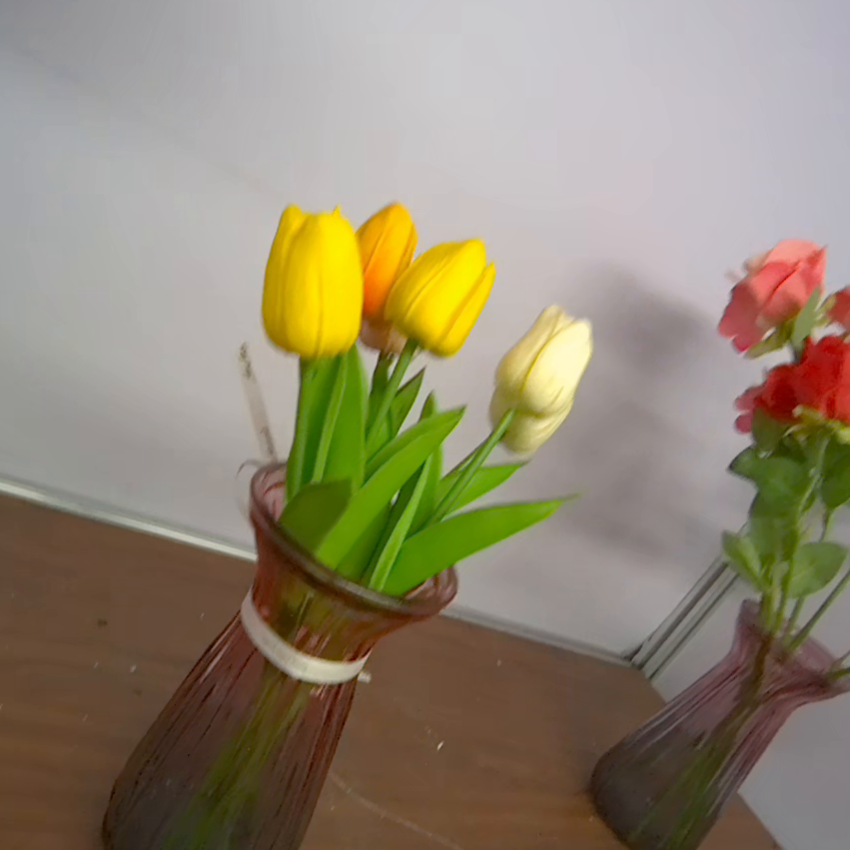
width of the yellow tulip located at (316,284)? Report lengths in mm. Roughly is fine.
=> 32
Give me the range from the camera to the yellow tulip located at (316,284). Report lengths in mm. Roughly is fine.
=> 215
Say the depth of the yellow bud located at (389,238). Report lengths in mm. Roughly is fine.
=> 274
